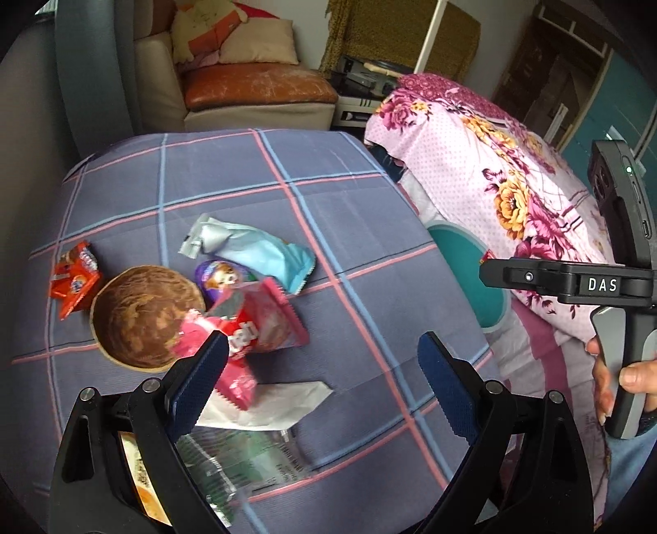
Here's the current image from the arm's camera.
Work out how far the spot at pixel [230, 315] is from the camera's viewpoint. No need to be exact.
~14 centimeters
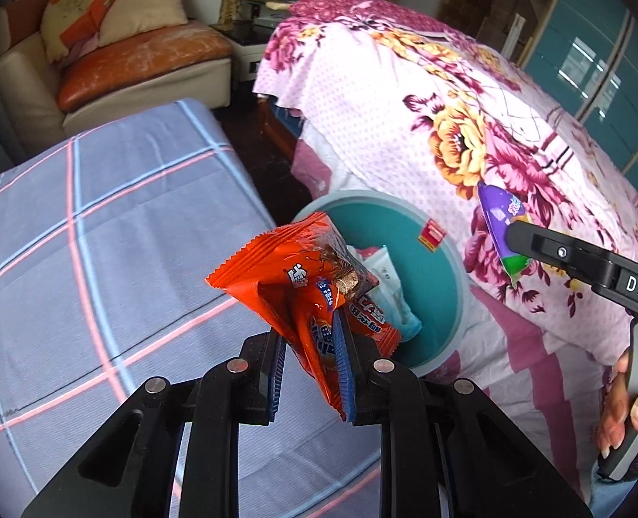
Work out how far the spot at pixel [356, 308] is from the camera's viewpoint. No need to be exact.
~13 centimeters
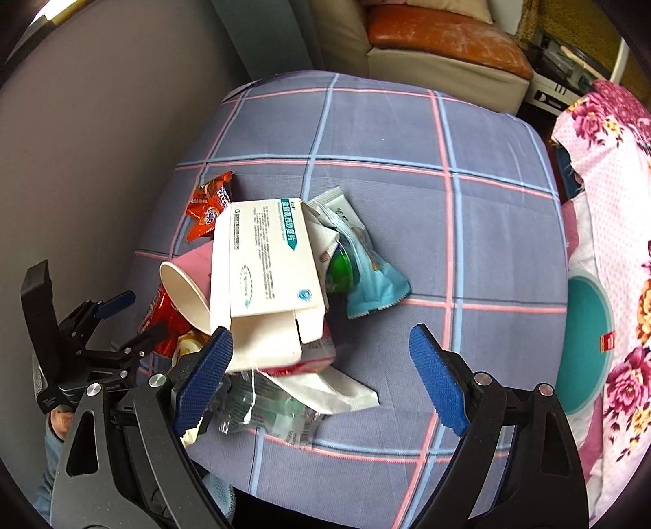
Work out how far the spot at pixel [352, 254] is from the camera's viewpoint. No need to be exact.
~20 centimeters
